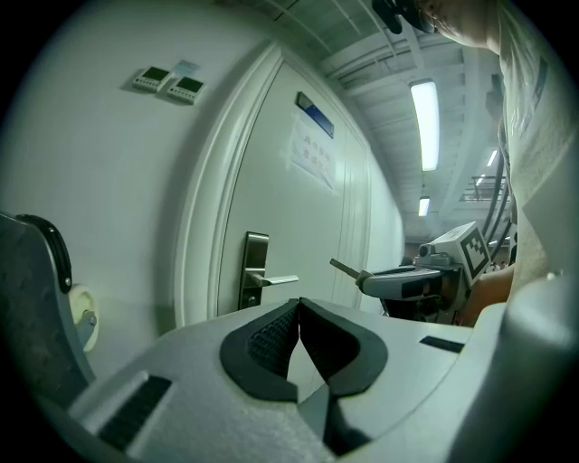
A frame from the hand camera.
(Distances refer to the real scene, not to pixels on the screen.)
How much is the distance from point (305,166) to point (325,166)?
It's about 14.9 cm.
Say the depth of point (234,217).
Approximately 34.4 cm.
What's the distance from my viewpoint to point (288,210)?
46.8 cm.
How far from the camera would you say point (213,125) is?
It's about 25.6 cm away.
